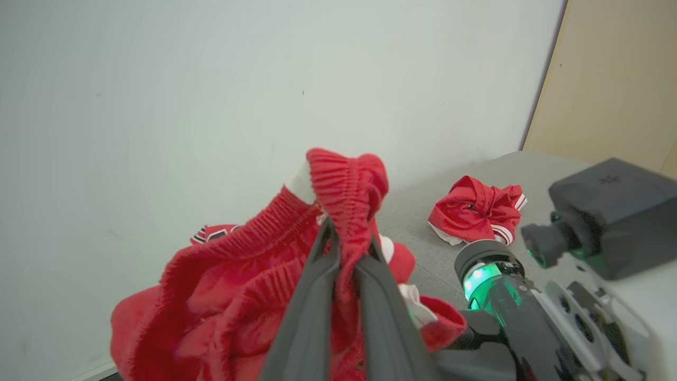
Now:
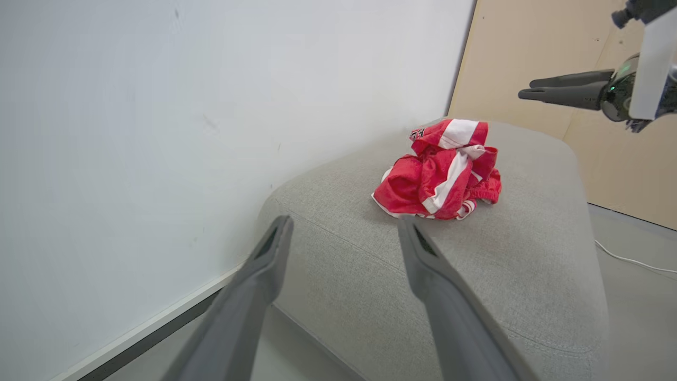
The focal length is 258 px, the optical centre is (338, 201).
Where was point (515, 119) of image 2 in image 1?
[600, 153]
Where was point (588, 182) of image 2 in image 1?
out of view
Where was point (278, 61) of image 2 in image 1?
[363, 114]
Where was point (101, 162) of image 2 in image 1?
[246, 187]
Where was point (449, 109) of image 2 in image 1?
[526, 140]
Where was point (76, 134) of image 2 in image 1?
[237, 169]
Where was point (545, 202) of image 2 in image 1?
hidden
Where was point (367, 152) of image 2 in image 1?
[431, 186]
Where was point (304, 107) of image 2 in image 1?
[381, 147]
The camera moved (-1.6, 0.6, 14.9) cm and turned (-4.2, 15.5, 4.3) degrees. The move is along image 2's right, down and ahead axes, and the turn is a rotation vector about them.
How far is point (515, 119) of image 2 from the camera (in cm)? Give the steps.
Same point in image 1: (600, 153)
Lens distortion: too large to triangulate
Depth ≈ 114.1 cm
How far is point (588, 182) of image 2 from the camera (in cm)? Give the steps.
Same point in image 1: out of view, so can't triangulate
Depth ≈ 109.6 cm
